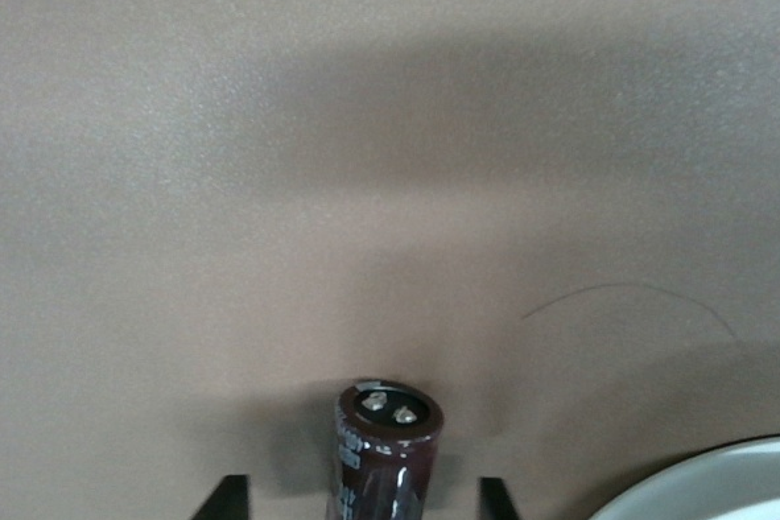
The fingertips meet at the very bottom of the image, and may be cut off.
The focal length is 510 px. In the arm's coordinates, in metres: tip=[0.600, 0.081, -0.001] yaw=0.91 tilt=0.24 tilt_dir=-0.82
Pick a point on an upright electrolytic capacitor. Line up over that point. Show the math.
Upright electrolytic capacitor: pixel (380, 494)
Where the gripper would land: (362, 514)
Error right in the picture ≈ 0.008 m
Error up in the picture ≈ 0.026 m
Picture right, in the arm's axes = (cos(yaw), sin(yaw)) = (cos(0.91), sin(0.91)) = (0.614, 0.790)
Picture up, in the arm's axes = (-sin(yaw), cos(yaw)) = (-0.790, 0.614)
Move = error right · picture right + error up · picture up = 0.008 · (0.614, 0.790) + 0.026 · (-0.790, 0.614) = (-0.016, 0.022) m
Target = tip + move = (0.600, 0.081) + (-0.016, 0.022) = (0.584, 0.103) m
Distance to move = √((-0.016)² + 0.022²) = 0.027 m
Already lined up (within 0.02 m)? 0.027 ≥ 0.02, so no
